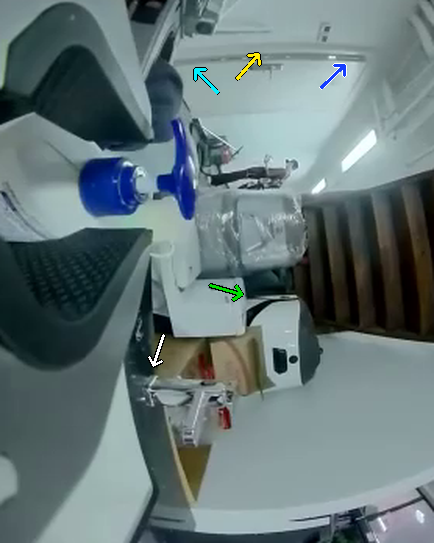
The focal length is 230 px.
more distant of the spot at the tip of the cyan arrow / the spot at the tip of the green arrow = the spot at the tip of the cyan arrow
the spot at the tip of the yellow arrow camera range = 4.7 feet
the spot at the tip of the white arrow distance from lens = 1.7 feet
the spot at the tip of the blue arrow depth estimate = 4.6 feet
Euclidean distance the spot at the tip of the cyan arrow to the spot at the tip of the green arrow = 6.5 feet
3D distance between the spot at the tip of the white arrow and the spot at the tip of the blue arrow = 8.5 feet
